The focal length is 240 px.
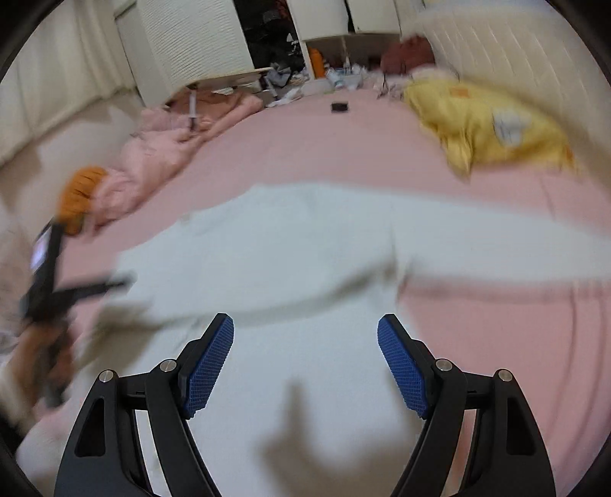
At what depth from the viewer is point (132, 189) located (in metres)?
0.57

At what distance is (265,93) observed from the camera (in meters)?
1.17

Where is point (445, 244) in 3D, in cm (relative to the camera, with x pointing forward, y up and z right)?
(22.3, 1.3, 15.3)

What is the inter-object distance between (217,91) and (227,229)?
1.16 meters

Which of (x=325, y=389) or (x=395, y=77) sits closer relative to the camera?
(x=325, y=389)

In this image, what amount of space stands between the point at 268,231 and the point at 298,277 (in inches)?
3.93

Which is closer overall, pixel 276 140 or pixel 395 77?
pixel 276 140

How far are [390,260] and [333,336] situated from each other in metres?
0.10

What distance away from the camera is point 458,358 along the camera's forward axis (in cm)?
15.5

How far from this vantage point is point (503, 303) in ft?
0.56

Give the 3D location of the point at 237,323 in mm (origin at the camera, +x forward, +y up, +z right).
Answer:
(231, -69, -69)

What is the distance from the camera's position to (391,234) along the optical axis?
0.26 m

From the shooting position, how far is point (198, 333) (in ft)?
0.76

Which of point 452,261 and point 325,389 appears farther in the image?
point 452,261

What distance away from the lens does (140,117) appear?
0.92 meters

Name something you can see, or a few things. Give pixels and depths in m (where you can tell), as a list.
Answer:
- cardigan (298, 268): 0.262 m
- pink quilt (172, 142): 0.695 m
- yellow garment (493, 126)
- orange cushion (82, 191)

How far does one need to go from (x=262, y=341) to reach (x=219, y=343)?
0.12m

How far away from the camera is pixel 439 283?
8.19 inches
